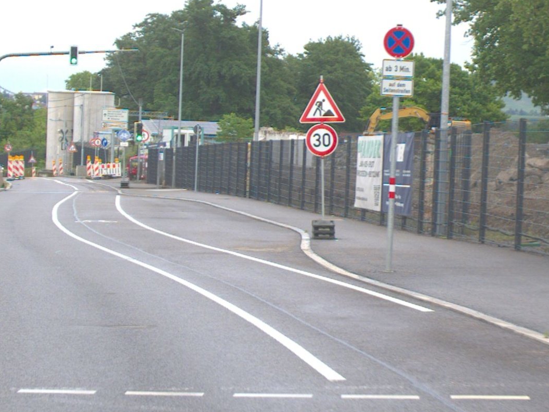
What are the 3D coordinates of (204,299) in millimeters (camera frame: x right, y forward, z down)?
(-749, 18910, 986)

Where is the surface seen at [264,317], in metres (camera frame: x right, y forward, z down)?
(-0.10, 17.02, 1.05)

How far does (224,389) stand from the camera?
38.7 ft

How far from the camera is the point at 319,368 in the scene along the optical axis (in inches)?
507

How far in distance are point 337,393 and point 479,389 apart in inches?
36.9

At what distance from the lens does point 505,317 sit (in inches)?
650

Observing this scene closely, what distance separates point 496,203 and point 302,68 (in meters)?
4.56

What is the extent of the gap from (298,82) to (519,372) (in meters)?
20.7

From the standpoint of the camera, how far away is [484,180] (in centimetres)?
3196

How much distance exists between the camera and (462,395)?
11.4 meters

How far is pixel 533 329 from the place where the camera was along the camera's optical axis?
50.3 ft

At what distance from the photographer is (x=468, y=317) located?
1690 cm

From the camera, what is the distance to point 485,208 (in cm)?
3225

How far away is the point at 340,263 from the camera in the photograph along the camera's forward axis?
24890mm

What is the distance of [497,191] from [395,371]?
18417 millimetres

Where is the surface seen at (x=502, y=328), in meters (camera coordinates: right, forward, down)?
(2.03, 15.84, 1.08)
